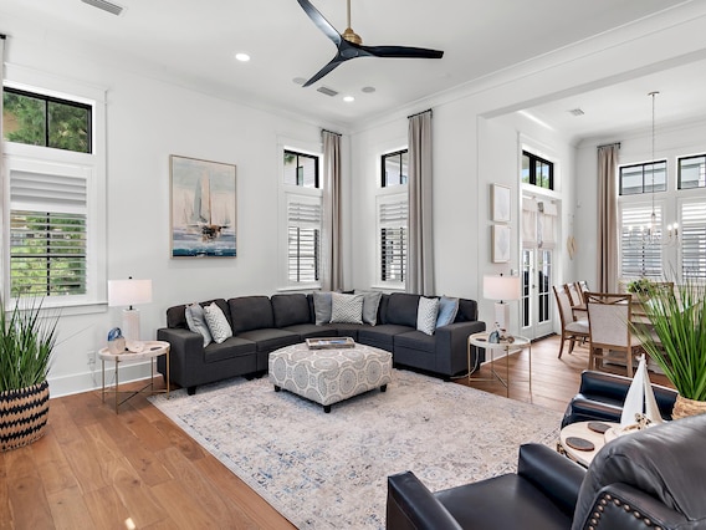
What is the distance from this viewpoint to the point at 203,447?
3.03 m

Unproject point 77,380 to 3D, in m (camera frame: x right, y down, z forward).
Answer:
(-2.82, 1.18, 4.26)

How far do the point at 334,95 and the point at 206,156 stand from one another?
6.15 ft

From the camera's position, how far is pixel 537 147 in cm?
661

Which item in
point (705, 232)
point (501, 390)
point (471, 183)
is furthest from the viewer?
point (705, 232)

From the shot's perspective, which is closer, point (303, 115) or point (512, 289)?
point (512, 289)

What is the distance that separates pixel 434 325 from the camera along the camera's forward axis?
4967mm

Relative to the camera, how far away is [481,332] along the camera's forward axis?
4.90m

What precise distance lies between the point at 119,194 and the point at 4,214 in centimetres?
103

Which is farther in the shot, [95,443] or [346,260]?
[346,260]

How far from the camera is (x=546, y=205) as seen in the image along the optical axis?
23.0 feet

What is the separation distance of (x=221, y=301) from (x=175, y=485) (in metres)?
2.80

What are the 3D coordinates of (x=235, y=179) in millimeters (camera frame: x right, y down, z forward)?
(-1558, -1130, 5506)

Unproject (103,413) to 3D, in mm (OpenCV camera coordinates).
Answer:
(-2216, 1321, 3697)

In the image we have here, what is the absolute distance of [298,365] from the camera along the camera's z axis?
3.87 m

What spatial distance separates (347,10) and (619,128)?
567 cm

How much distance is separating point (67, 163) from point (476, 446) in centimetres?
463

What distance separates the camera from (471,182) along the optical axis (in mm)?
5378

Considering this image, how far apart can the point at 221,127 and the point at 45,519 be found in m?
4.50

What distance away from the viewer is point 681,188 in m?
6.78

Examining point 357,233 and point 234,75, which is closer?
point 234,75

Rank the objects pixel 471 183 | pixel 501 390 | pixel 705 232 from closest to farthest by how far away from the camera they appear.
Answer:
pixel 501 390 < pixel 471 183 < pixel 705 232

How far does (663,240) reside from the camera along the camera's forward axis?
6.89 metres
